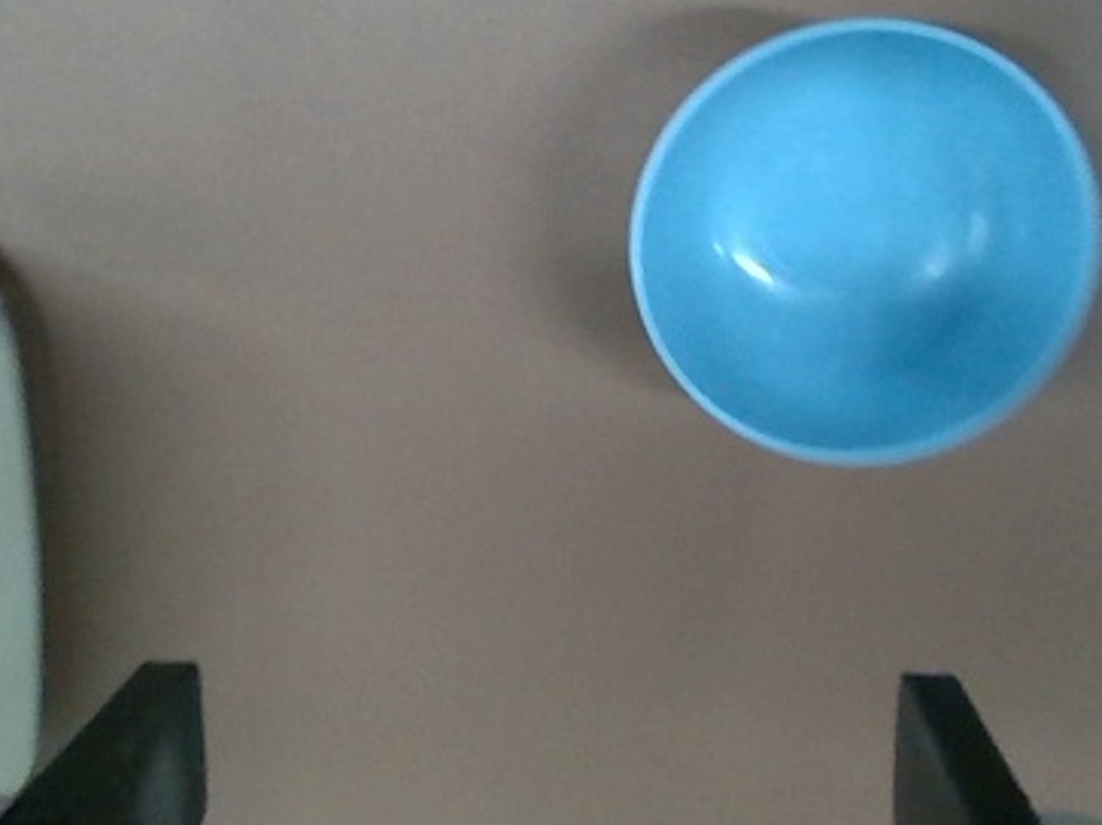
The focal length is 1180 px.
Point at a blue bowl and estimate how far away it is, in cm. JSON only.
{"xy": [869, 210], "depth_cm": 38.7}
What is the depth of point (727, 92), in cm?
34.1
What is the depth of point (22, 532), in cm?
41.7
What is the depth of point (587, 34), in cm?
38.2
